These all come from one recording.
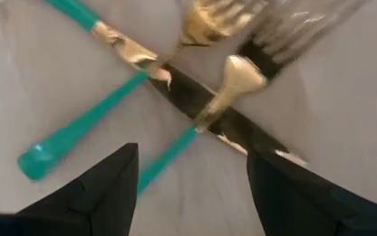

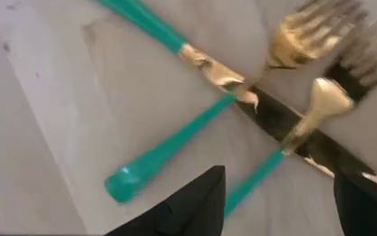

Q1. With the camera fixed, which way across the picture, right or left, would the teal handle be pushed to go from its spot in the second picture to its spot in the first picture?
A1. Left

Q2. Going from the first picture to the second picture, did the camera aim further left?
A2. Yes

